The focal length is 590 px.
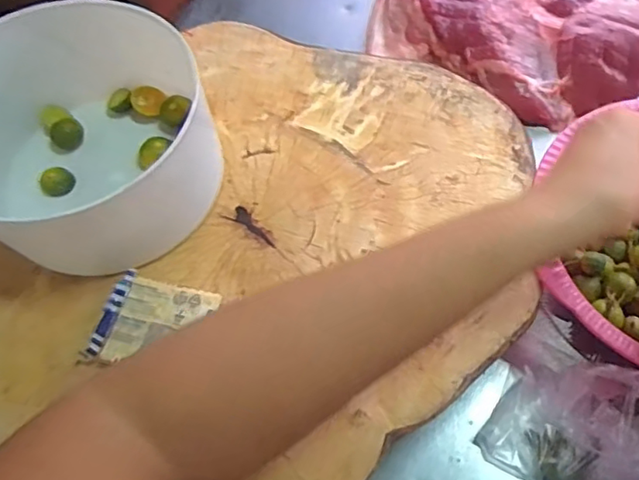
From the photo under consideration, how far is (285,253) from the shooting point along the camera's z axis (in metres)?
0.434

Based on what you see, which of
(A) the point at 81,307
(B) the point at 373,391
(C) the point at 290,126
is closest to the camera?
(B) the point at 373,391

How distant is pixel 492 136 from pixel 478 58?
0.145 meters

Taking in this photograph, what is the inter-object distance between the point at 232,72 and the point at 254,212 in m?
0.137

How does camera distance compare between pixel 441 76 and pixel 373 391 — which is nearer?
pixel 373 391

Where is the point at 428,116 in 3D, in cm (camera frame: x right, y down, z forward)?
(9.2, -10.2, 47.2)

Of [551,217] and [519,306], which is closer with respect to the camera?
[551,217]

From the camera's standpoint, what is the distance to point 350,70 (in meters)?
0.500

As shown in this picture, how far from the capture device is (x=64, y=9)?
16.84 inches

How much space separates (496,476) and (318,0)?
52.6 centimetres

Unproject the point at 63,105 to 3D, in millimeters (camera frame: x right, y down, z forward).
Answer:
(-193, -107, 492)

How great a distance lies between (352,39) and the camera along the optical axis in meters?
0.643

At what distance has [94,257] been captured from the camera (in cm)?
42.3

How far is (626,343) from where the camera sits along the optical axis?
367 mm

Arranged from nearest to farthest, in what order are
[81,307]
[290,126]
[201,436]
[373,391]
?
1. [201,436]
2. [373,391]
3. [81,307]
4. [290,126]

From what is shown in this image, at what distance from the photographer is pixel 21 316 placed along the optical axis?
0.434 m

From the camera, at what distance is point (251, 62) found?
516 mm

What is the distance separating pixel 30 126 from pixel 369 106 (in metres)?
0.258

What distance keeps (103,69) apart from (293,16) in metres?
0.258

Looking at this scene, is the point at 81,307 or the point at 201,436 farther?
the point at 81,307

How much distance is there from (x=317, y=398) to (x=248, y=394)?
0.036m

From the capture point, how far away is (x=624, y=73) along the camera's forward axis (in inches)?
21.10

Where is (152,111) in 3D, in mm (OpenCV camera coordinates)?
(-126, -102, 483)
